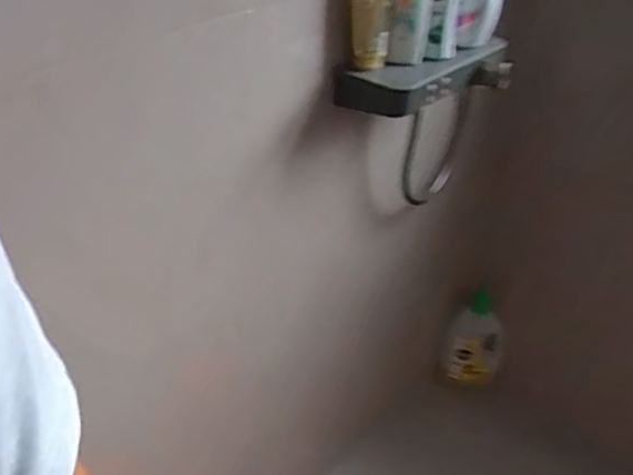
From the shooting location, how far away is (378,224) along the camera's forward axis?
124.1 cm

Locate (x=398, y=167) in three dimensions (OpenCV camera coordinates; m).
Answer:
(0.147, -0.126, 1.127)

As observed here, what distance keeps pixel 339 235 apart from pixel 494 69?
0.390 metres

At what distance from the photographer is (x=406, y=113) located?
0.971 meters

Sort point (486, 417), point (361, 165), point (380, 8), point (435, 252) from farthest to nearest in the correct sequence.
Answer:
1. point (486, 417)
2. point (435, 252)
3. point (361, 165)
4. point (380, 8)

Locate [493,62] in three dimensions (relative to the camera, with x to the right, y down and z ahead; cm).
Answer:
(29.1, -28.7, 103.7)

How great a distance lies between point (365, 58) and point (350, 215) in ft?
0.938

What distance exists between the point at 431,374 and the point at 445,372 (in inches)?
1.69

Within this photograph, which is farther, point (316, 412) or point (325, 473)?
point (325, 473)

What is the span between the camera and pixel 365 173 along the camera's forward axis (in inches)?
41.79

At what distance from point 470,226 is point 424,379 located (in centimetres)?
47.0

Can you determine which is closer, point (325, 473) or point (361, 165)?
point (361, 165)

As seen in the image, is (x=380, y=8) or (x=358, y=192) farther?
(x=358, y=192)

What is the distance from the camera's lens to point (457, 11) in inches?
40.13

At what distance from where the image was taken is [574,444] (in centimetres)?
164.2

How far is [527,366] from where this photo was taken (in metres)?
1.789

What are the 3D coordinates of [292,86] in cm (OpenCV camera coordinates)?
(-3.8, -23.8, 97.9)

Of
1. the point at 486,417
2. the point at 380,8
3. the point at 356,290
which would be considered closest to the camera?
the point at 380,8

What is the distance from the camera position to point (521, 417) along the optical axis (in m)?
1.706

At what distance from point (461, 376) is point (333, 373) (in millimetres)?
524

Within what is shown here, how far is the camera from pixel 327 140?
1033mm

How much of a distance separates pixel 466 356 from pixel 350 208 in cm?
82.8

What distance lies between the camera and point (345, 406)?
63.43 inches
